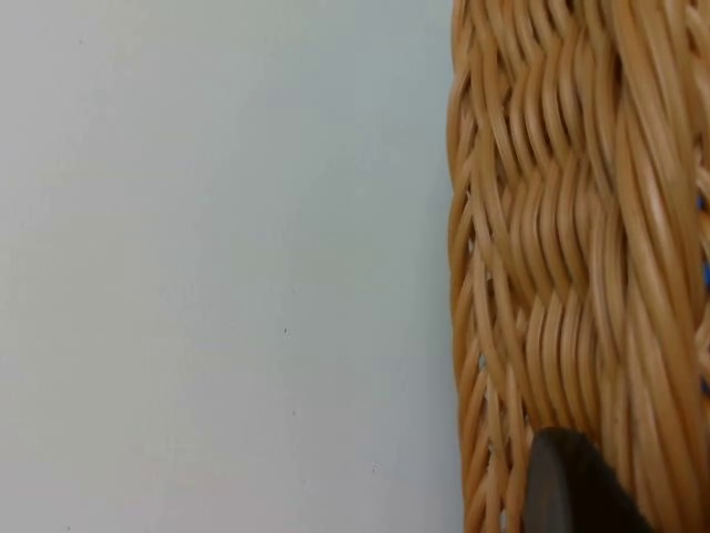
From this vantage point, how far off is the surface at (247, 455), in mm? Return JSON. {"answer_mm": 249}
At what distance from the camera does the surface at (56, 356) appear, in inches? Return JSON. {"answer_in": 8.7}
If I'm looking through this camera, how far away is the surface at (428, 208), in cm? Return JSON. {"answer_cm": 31.3}
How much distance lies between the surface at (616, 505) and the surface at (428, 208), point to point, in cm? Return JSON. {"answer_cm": 23.7}
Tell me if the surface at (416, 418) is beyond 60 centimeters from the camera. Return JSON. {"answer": false}
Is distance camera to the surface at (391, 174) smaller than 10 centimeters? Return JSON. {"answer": false}
